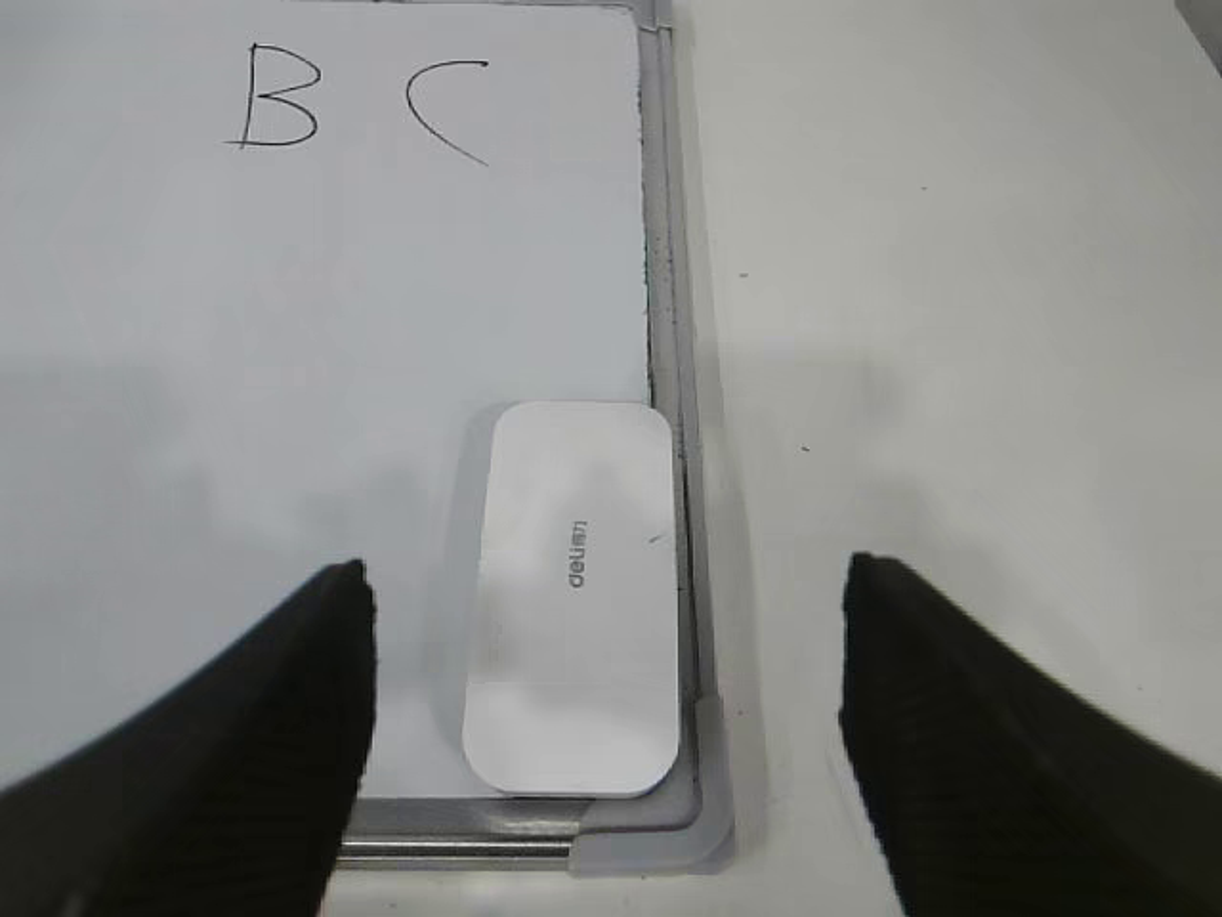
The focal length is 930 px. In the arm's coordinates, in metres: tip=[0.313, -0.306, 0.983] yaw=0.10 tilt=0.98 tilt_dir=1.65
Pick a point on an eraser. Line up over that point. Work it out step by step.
Eraser: pixel (573, 597)
Spot straight below the gripper: (572, 831)
Offset right in the picture ~ -0.001 m
Offset up in the picture ~ 0.062 m
Picture right, in the arm's axes = (cos(yaw), sin(yaw)) = (cos(0.10), sin(0.10)) = (0.995, 0.100)
Picture up, in the arm's axes = (-sin(yaw), cos(yaw)) = (-0.100, 0.995)
Move = offset right * picture right + offset up * picture up = -0.001 * (0.995, 0.100) + 0.062 * (-0.100, 0.995) = (-0.007, 0.062) m
Goal = tip + move = (0.313, -0.306) + (-0.007, 0.062) = (0.306, -0.244) m
Length of the move = sqrt((-0.007)**2 + 0.062**2) = 0.062 m
Already lined up (within 0.02 m)? 0.062 >= 0.02, so no
